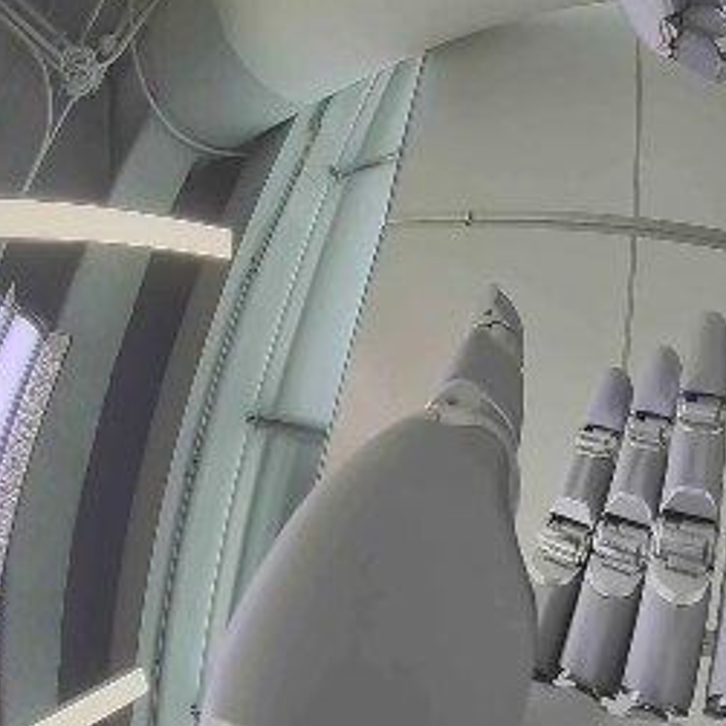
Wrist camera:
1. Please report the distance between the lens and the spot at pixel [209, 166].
The depth is 199.4 centimetres.
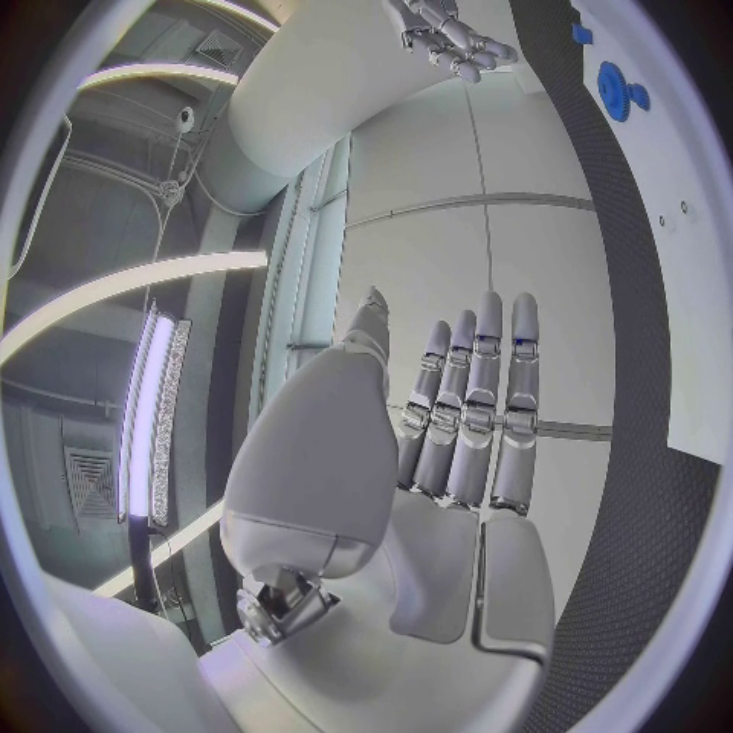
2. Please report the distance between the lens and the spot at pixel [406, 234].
The depth is 100.5 centimetres.
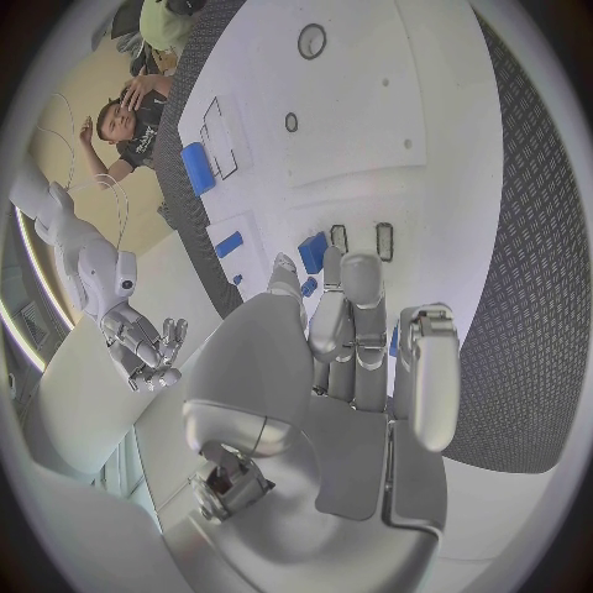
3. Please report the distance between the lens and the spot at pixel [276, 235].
The depth is 18.4 centimetres.
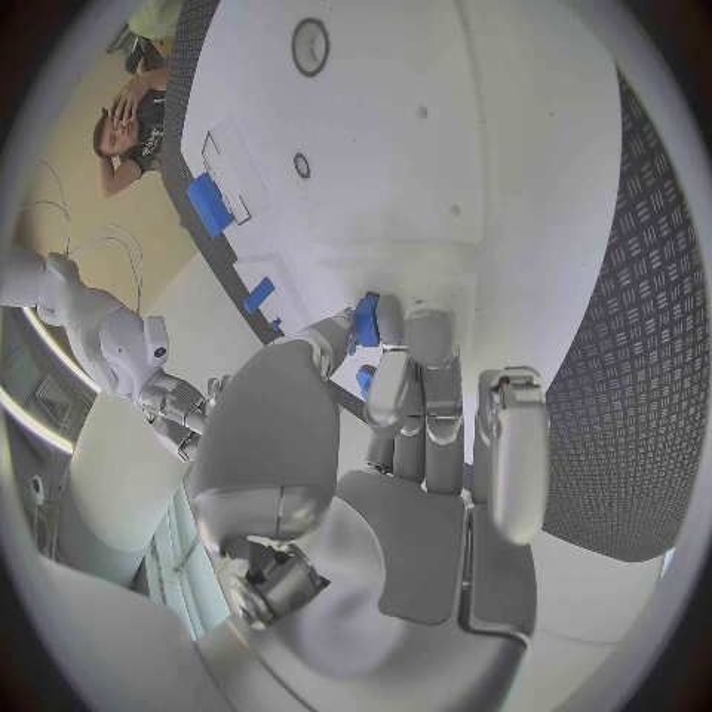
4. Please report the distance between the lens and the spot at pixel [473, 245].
The depth is 7.1 centimetres.
